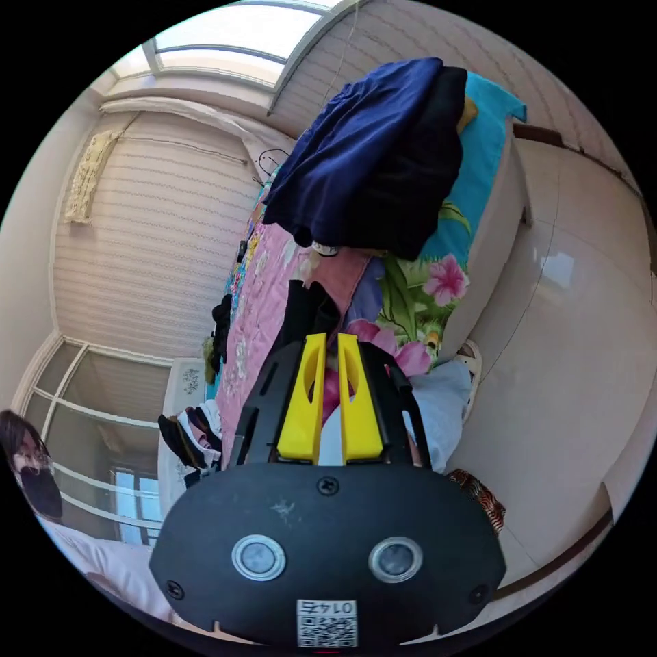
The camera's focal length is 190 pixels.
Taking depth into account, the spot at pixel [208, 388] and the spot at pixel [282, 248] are 1.62 meters apart.
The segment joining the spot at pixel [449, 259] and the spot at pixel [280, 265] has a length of 0.36 meters.
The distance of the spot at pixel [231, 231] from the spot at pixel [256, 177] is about 0.54 meters.
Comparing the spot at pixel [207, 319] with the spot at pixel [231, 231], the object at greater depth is the spot at pixel [207, 319].
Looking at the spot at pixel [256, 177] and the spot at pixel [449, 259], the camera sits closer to the spot at pixel [449, 259].
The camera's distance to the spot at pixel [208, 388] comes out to 1.51 meters.
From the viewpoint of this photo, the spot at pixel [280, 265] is 0.42 meters away.
